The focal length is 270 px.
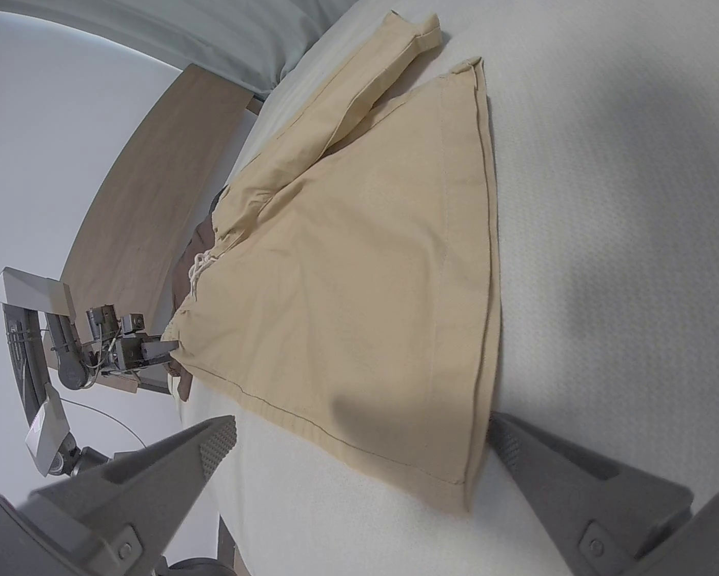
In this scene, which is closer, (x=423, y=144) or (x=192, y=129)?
(x=423, y=144)

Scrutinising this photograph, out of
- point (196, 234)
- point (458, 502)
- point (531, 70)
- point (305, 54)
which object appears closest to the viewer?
point (458, 502)

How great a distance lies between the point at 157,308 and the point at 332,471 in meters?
1.030

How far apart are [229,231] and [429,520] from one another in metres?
0.340

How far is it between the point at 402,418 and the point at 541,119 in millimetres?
142

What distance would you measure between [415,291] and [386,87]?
17.0cm

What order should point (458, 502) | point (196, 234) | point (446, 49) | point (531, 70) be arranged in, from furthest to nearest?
point (196, 234) > point (446, 49) > point (531, 70) > point (458, 502)

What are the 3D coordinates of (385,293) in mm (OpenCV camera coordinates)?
(13, 3, 129)

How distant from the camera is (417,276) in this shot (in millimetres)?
117

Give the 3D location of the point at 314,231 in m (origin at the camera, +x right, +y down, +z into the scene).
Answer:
(-0.033, -0.041, 0.192)

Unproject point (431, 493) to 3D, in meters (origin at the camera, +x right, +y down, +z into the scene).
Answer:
(0.026, 0.075, 0.081)

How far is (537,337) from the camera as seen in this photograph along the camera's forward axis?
77mm

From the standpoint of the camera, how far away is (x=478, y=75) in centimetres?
12.4

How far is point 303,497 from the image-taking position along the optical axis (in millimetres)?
134

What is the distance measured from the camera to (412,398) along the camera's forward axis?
10.0 cm

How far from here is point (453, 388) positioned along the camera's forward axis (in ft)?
0.288

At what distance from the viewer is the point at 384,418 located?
10.6 cm

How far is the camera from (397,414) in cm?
10.2

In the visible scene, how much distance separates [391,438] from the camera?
0.101m

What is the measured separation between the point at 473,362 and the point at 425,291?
0.120 feet

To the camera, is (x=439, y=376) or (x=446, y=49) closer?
(x=439, y=376)

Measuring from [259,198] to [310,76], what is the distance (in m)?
0.485
